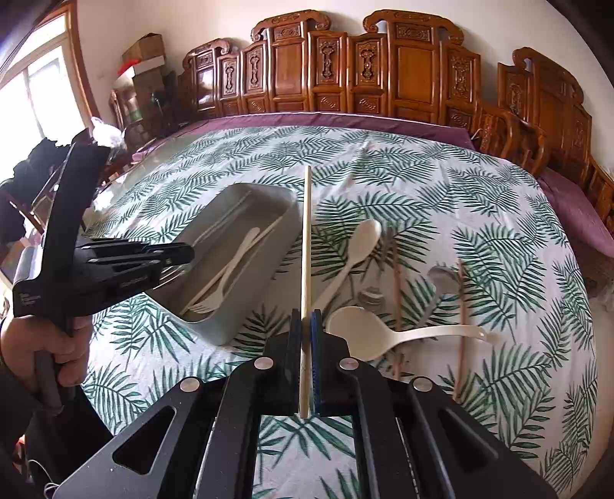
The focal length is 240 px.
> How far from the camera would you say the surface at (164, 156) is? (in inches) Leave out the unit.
26.8
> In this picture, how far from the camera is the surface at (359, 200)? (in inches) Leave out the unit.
14.0
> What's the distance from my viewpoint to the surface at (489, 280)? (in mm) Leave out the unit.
232
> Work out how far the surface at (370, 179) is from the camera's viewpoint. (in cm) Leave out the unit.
39.3
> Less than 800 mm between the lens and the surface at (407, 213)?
Yes
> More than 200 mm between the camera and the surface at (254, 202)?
Yes
